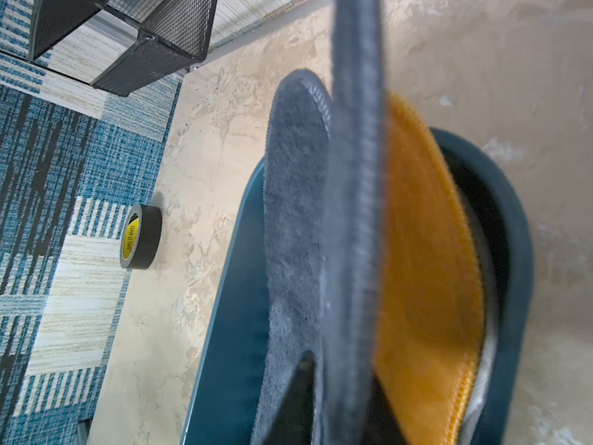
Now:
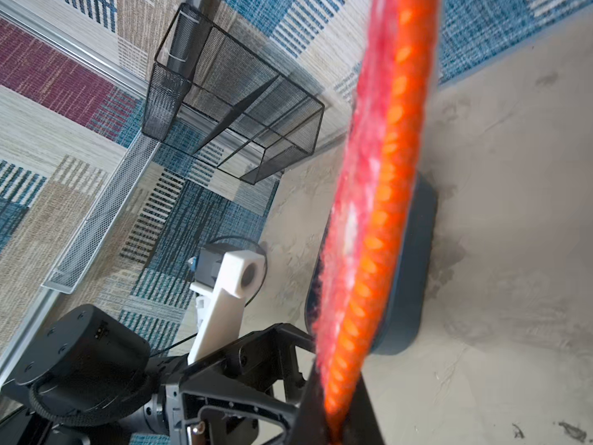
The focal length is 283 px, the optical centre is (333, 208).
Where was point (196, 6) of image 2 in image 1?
out of view
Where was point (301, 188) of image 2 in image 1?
[209, 111]
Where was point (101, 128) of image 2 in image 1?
out of view
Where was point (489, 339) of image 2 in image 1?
out of view
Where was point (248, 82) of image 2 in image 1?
out of view
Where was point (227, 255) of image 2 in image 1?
moved
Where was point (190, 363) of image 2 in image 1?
out of view
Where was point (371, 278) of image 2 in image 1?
moved
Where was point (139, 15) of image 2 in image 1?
out of view
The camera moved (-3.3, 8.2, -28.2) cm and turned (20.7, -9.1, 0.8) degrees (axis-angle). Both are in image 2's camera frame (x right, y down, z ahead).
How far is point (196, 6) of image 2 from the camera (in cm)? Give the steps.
In image 1: out of view, so can't triangulate
Depth ≈ 47.8 cm
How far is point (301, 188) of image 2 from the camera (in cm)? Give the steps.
In image 1: (209, 111)
Lens distortion: small, but non-square pixels can throw off triangulation
Depth ≈ 77.0 cm
